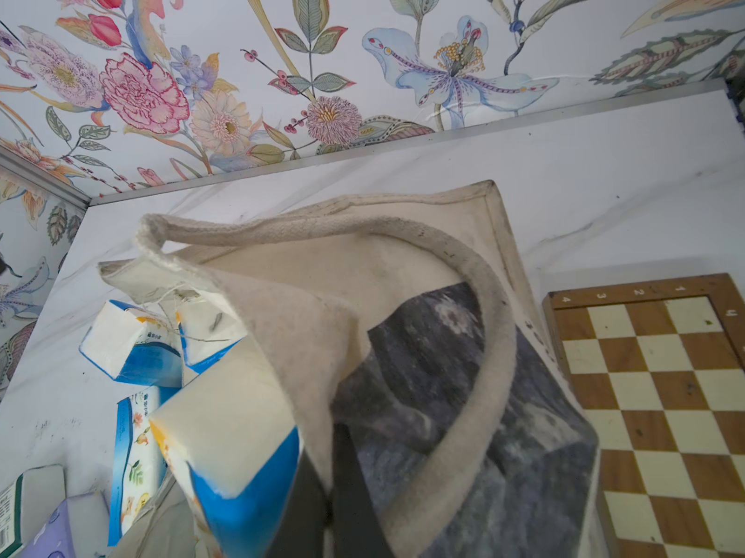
fingers to the wooden chessboard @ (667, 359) forward along the gripper's pointing direction = 12.6 centimeters
side shift to align with the wooden chessboard = 26.2 centimeters to the right
